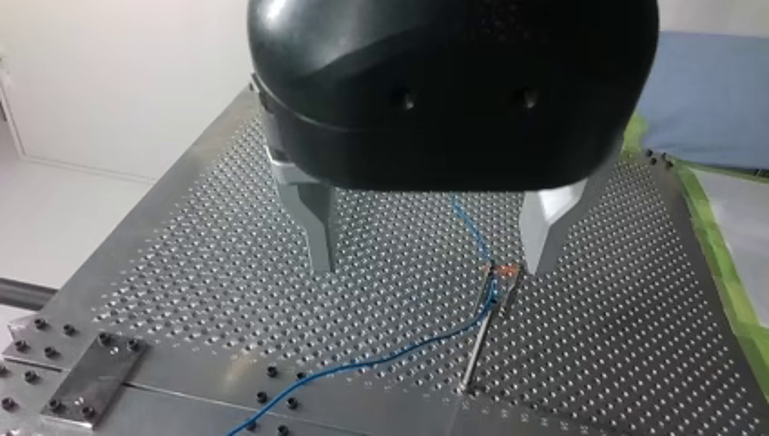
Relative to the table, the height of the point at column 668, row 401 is 0 mm.
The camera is 463 mm above the table.
